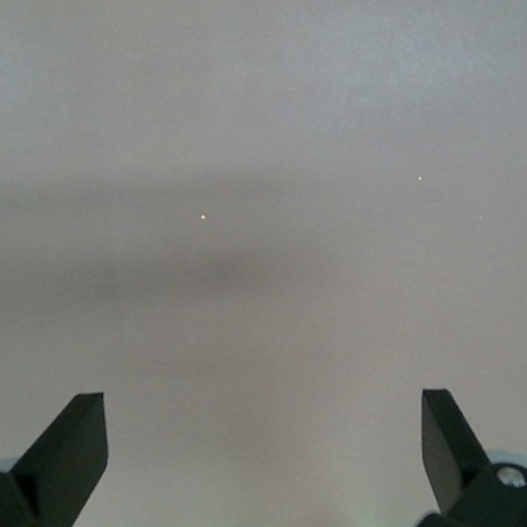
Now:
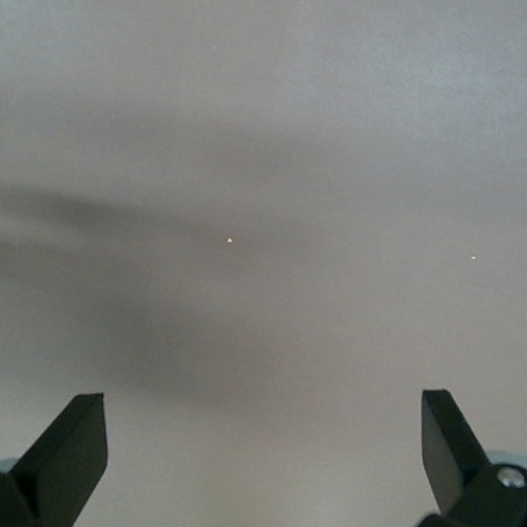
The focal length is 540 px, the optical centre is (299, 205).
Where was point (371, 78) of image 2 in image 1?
[292, 42]
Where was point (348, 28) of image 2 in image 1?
[260, 4]
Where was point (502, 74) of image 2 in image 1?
[403, 11]
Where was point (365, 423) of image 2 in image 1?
[364, 353]
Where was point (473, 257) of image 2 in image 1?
[420, 178]
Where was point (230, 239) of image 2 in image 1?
[203, 216]
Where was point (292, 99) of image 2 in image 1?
[227, 77]
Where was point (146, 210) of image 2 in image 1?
[123, 209]
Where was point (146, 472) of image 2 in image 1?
[180, 451]
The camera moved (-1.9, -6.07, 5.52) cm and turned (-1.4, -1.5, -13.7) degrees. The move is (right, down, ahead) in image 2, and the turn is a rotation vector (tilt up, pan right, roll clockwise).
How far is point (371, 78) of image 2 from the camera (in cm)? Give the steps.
Match in image 1: (292, 42)
Lens distortion: small
Corrected for the turn = (292, 42) rotated by (1.4, 1.5, 13.7) degrees = (347, 32)
Parallax in y = 32 - 78 = -46 px
Pixels from centre = 32 - 205 = -173 px
Depth = (focal length · move down - pixels from centre · move ahead) / parallax = (540 · (-6.07) - (-173) · 5.52) / (-46) = (-3277.8 - (-954.96)) / (-46) = -2322.84 / (-46) = 50.5 cm
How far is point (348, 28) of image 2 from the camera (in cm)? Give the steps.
Match in image 1: (260, 4)
Lens distortion: small
Corrected for the turn = (260, 4) rotated by (1.4, 1.5, 13.7) degrees = (324, -13)
Parallax in y = -13 - 28 = -41 px
Pixels from centre = -13 - 205 = -218 px
Depth = (focal length · move down - pixels from centre · move ahead) / parallax = (540 · (-6.07) - (-218) · 5.52) / (-41) = (-3277.8 - (-1203.36)) / (-41) = -2074.44 / (-41) = 50.6 cm
